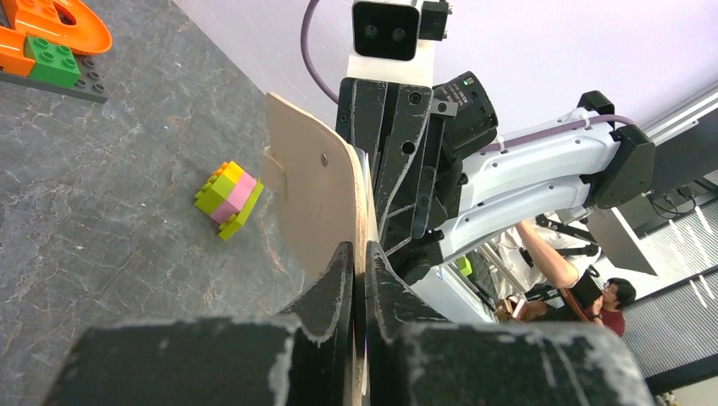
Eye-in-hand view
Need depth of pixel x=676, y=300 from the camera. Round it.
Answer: 382 cm from the camera.
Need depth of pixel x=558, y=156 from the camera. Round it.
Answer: 39 cm from the camera.
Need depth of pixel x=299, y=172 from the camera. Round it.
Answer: 17 cm from the camera.
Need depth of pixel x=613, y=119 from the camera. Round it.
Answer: 39 cm from the camera.
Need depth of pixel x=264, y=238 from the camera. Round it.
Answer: 44 cm from the camera.
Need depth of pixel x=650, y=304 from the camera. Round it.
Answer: 391 cm from the camera.
